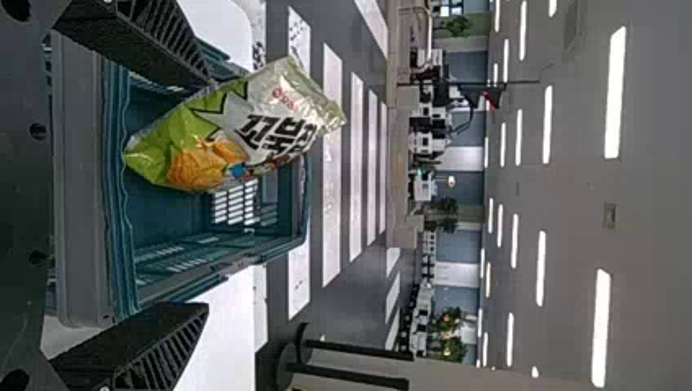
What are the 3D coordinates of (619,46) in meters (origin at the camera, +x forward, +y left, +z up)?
(3.426, -2.670, 1.446)

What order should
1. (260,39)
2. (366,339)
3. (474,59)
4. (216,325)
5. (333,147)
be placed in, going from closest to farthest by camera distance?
(216,325) < (260,39) < (333,147) < (366,339) < (474,59)

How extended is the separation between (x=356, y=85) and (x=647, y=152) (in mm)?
2904

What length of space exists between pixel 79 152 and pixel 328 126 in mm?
284

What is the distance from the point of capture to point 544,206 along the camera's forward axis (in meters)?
5.876

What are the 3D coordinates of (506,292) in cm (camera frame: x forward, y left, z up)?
(884.6, -403.1, -248.5)

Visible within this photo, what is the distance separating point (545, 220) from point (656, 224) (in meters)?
3.142

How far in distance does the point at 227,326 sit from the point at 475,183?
13.580 metres

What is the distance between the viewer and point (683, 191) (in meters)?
2.477

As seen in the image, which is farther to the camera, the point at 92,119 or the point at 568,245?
the point at 568,245

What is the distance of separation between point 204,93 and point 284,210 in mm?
191

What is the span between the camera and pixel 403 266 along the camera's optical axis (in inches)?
380.84

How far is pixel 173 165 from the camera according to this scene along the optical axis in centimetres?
38.0

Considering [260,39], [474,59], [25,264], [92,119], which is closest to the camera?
[25,264]

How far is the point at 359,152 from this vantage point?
14.734 feet

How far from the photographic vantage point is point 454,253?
1374.0cm

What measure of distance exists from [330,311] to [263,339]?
139.6 cm

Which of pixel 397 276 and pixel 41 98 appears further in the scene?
pixel 397 276

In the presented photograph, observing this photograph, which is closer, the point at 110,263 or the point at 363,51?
the point at 110,263

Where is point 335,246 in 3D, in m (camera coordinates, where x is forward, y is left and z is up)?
(3.654, 0.111, -0.547)

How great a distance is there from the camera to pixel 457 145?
1348.5 centimetres

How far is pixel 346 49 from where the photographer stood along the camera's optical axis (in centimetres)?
382.9

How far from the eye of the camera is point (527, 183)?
23.388ft
